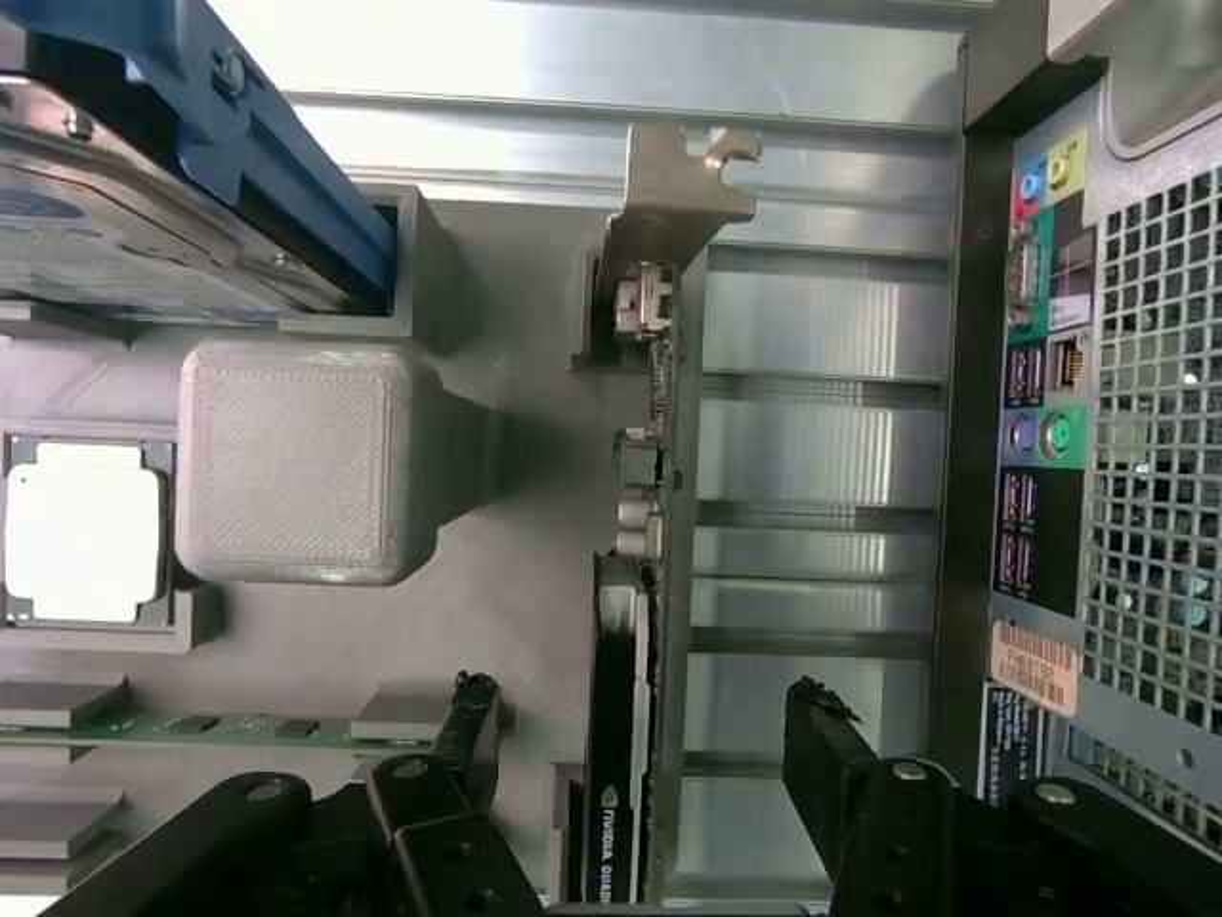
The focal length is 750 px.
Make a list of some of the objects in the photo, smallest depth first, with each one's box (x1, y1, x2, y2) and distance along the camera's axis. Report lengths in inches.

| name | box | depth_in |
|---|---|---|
| gray plastic box | [176, 340, 487, 585] | 3.4 |
| hard drive | [0, 0, 395, 325] | 3.8 |

